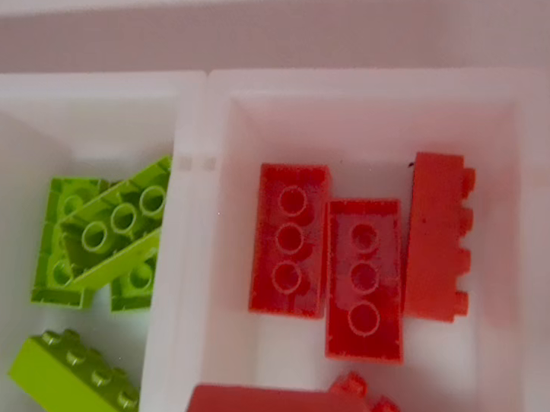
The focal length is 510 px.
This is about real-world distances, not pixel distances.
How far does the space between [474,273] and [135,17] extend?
0.761ft

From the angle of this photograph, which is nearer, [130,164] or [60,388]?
[60,388]

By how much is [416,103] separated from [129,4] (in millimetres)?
206

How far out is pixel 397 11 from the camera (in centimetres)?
26.8

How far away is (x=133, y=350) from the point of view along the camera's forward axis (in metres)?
0.264

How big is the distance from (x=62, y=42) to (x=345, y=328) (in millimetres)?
238

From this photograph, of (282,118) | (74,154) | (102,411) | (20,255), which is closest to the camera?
(282,118)

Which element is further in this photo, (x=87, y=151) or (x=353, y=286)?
(x=87, y=151)

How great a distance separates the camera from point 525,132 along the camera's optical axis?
167 mm

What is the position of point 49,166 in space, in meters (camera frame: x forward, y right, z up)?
(0.272, -0.122, 0.021)

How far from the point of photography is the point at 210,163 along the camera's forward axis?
7.42 inches

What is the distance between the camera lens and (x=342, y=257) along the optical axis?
0.748 ft

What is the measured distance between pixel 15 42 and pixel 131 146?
0.432ft

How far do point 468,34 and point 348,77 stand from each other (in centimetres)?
11.1

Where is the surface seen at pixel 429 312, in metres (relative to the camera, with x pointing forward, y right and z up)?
(0.206, 0.060, -0.038)

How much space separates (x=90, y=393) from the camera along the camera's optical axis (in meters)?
0.231

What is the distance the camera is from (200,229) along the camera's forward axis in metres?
0.185

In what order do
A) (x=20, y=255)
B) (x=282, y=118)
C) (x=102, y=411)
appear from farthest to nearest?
(x=20, y=255) > (x=102, y=411) > (x=282, y=118)

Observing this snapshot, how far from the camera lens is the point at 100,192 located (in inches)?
10.50

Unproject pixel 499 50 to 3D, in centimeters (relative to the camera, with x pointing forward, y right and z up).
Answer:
(25.2, 11.1, 7.3)

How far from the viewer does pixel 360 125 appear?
0.667 ft

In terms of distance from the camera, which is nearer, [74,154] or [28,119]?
[28,119]

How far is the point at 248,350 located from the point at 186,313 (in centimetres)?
6.0
